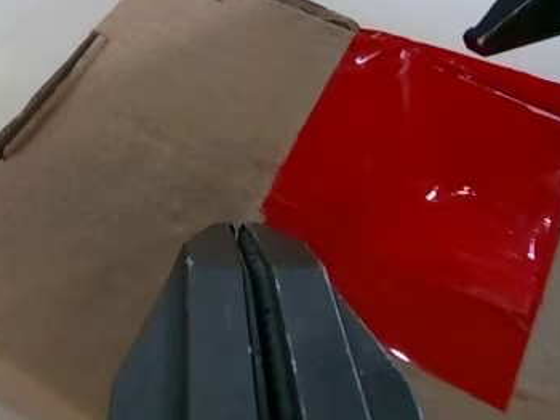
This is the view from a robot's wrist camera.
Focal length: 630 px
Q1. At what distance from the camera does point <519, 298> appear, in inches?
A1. roughly 4.0 inches

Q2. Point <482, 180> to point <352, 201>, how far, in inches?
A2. roughly 0.9 inches

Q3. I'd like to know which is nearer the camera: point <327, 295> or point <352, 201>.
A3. point <327, 295>

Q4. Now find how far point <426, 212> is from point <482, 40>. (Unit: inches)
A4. roughly 1.6 inches

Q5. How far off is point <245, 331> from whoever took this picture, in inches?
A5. roughly 2.6 inches

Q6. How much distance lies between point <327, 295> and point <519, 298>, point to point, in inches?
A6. roughly 1.5 inches

